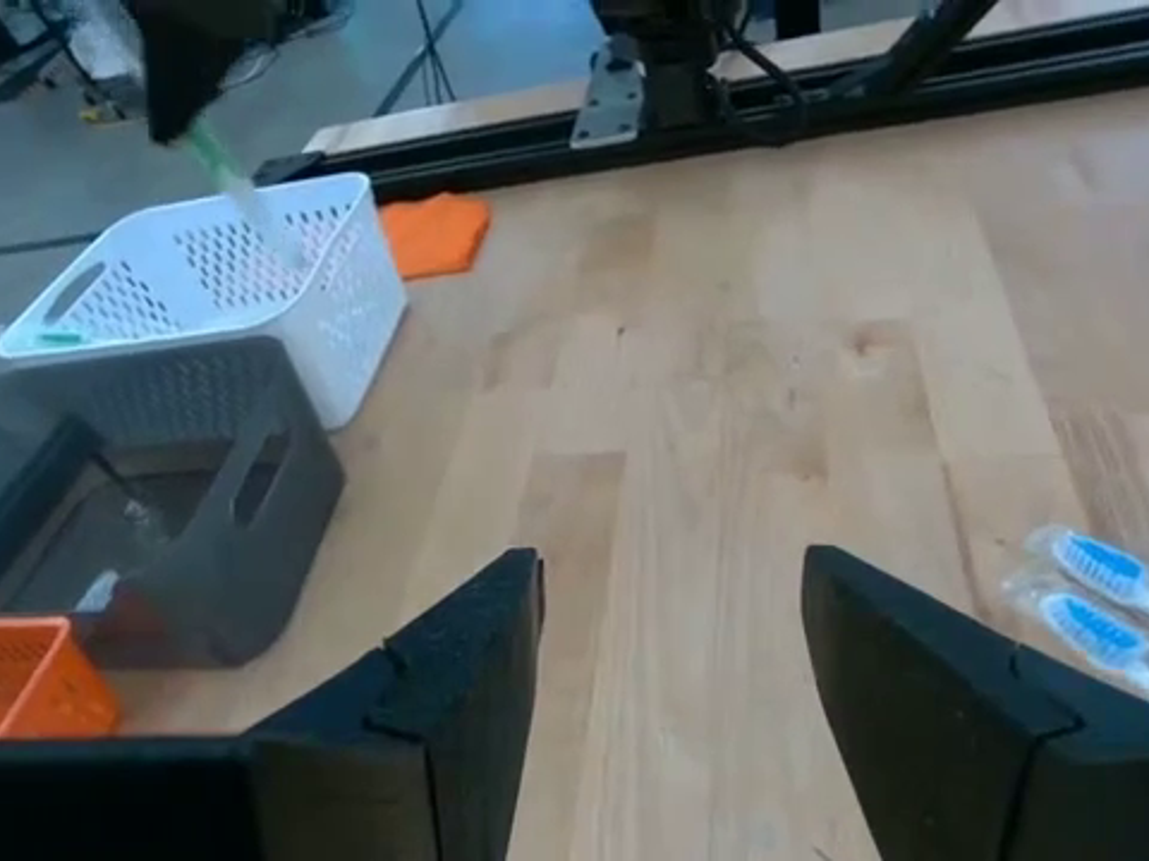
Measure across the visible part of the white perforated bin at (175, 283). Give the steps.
Physical size ≈ 20.7 cm
Edge pixels: (86, 249), (401, 312)
Size in the image = √((401 - 86)² + (312 - 249)²) = 321 px
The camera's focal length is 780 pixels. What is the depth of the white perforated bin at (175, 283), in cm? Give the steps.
Distance from the camera = focal length × physical size / size in the image = 780 × 20.7 / 321 = 50.3 cm
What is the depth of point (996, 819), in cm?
6.3
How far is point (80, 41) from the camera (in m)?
3.775
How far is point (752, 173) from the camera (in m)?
0.526
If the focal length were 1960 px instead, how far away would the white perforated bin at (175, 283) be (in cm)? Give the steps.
Distance from the camera = focal length × physical size / size in the image = 1960 × 20.7 / 321 = 126.4 cm
